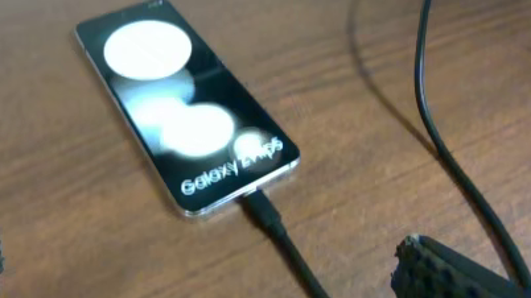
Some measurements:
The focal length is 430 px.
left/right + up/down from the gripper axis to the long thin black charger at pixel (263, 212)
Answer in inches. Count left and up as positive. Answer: (-1.1, -2.5)
